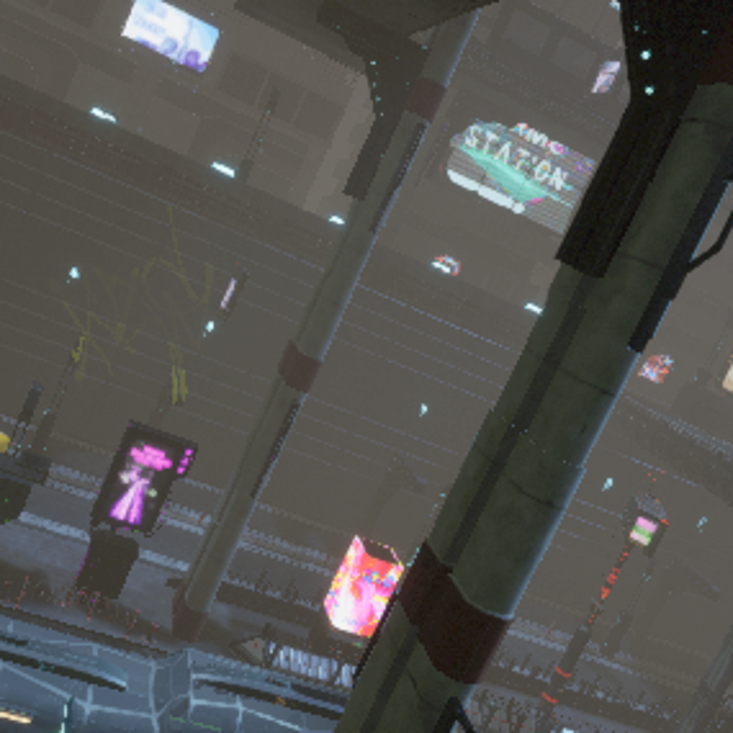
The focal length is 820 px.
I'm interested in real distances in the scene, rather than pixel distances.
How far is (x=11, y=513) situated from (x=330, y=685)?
1176 cm

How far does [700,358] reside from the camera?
59.7 m

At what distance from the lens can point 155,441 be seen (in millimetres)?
25403

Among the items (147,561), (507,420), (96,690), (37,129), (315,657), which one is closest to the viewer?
(507,420)

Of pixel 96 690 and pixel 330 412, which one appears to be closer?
pixel 96 690

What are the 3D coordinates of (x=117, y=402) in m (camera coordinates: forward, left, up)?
(38.07, 11.78, -1.60)

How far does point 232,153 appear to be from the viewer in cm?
5077

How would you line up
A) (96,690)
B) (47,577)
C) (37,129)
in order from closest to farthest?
(96,690) → (47,577) → (37,129)

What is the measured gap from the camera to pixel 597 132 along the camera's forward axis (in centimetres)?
4118

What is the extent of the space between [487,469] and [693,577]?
38229 mm

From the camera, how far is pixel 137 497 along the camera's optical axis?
1018 inches

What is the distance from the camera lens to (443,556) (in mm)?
13220

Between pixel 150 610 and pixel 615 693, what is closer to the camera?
pixel 150 610

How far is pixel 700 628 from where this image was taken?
166 ft

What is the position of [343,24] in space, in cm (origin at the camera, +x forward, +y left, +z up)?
(2351, 73, 1006)

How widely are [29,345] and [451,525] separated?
28607 mm

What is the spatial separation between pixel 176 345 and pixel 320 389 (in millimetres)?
7391

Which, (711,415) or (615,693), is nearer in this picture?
(615,693)

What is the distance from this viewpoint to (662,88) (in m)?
11.6

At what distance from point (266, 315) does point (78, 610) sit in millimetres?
16972

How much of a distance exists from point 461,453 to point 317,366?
777 inches

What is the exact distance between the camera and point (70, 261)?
3599 cm

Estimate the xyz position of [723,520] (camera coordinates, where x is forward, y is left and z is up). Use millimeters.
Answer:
(48868, -20151, -8600)
